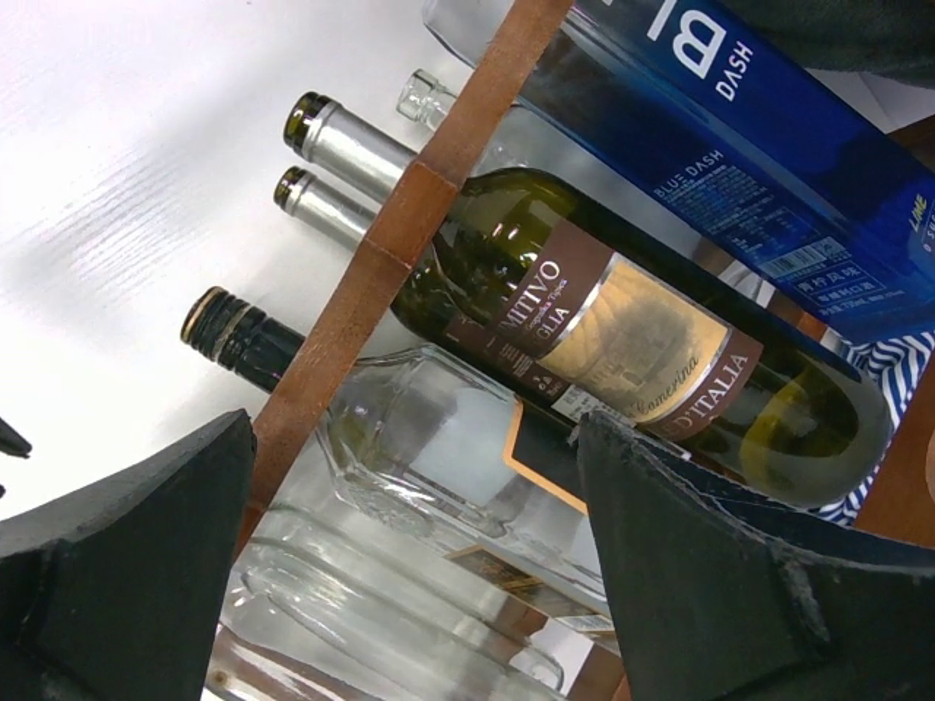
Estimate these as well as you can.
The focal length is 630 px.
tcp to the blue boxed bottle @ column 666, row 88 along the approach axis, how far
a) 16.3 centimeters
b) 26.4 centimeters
a
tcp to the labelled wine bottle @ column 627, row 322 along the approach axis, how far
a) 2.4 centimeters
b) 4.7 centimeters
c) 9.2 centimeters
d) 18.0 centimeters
c
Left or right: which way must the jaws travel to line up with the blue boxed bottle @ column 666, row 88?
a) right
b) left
a
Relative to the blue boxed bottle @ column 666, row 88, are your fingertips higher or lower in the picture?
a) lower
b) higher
a
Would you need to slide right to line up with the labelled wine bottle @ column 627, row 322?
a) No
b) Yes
b
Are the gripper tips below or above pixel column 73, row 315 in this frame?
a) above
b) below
b
